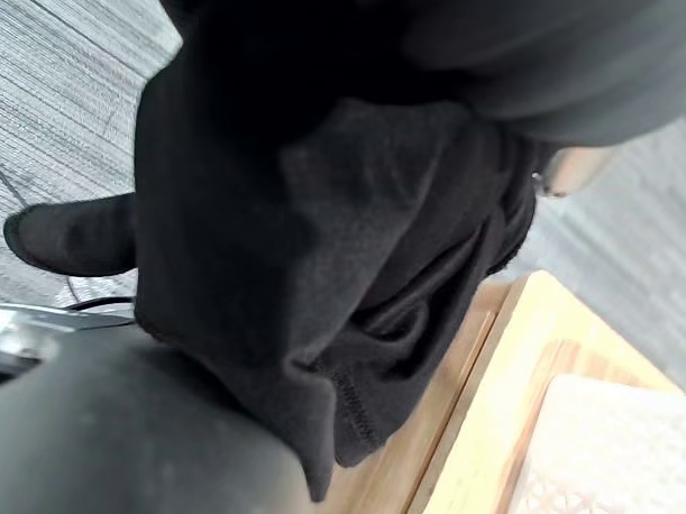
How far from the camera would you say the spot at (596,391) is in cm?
24.7 centimetres
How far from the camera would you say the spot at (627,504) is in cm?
19.9 centimetres
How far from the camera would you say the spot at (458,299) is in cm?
8.4 centimetres
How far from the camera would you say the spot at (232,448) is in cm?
5.7 centimetres
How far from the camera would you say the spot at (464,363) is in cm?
28.1 centimetres
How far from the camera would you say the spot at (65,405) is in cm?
5.4 centimetres
